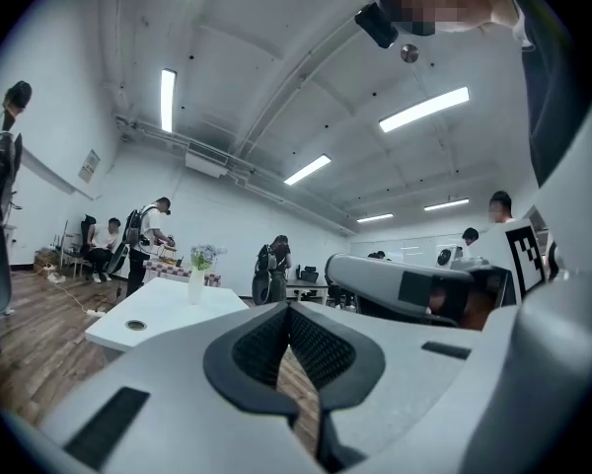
camera-to-pixel 206,243 distance (centimetres): 322
pixel 343,184 z distance from camera (centimetres): 445
est. distance pixel 252,171 to pixel 343,184 (centimetres): 292
pixel 313,153 range from camera (centimetres): 330
pixel 189,135 camera depth (centimetres): 251
